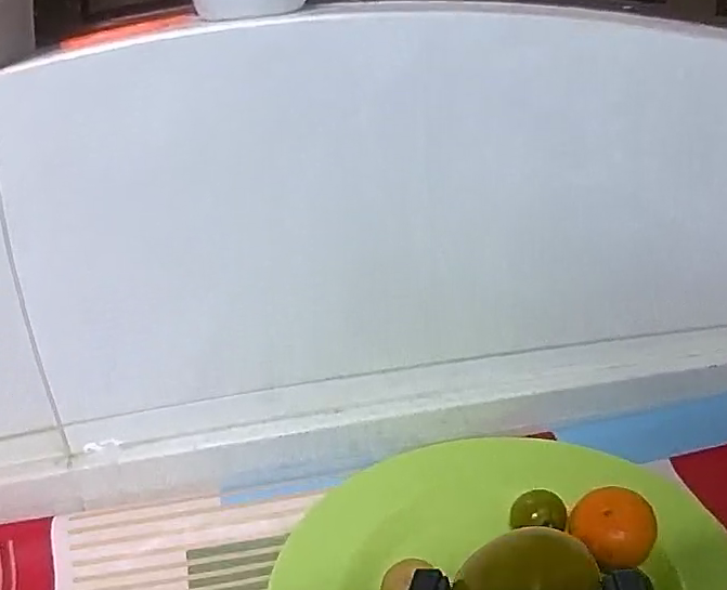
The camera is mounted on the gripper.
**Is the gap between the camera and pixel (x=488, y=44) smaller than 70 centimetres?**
Yes.

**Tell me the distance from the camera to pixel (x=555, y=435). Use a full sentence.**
In this image, the depth of pixel (x=555, y=435) is roughly 36 centimetres.

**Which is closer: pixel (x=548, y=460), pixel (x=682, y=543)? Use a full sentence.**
Weighing pixel (x=548, y=460) against pixel (x=682, y=543) for camera distance, the nearer is pixel (x=682, y=543).

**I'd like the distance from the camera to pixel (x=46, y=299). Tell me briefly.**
Pixel (x=46, y=299) sits 31 centimetres from the camera.

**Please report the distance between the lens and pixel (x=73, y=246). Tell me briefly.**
By my estimate, pixel (x=73, y=246) is 30 centimetres from the camera.

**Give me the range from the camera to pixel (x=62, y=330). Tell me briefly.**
From the lens, pixel (x=62, y=330) is about 32 centimetres away.

